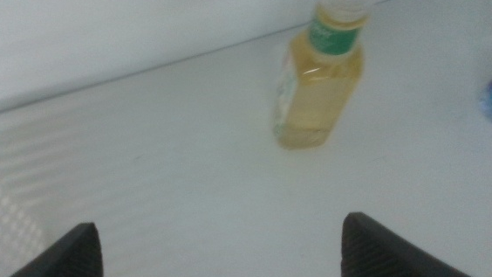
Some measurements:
> How big a vertical shift, in the gripper frame, aims the gripper at the bottle at (324, 60)? Use inches.
0.8 inches up
> Range to the bottle at (324, 60)? Use inches.
roughly 12.6 inches
> Is the bottle at (324, 60) on the gripper's right or left side?
right
